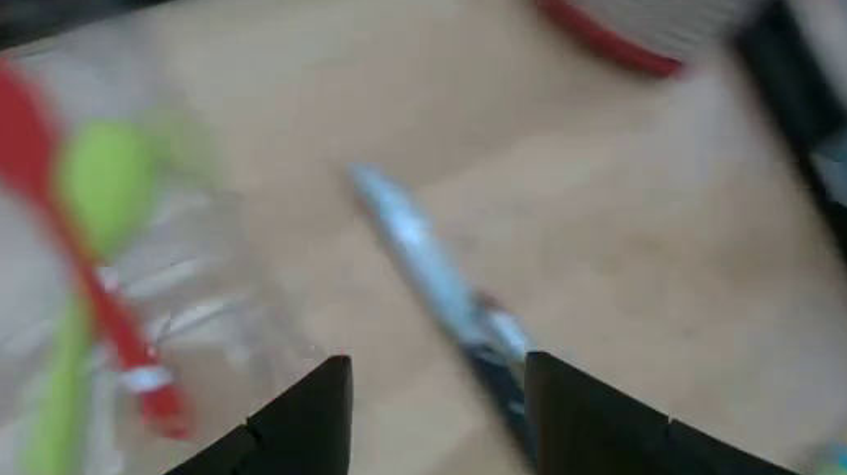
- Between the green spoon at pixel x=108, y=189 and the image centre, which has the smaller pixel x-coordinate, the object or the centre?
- the object
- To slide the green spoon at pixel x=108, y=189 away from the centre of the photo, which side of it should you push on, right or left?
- right
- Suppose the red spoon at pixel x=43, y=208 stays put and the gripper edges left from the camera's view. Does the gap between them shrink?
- yes
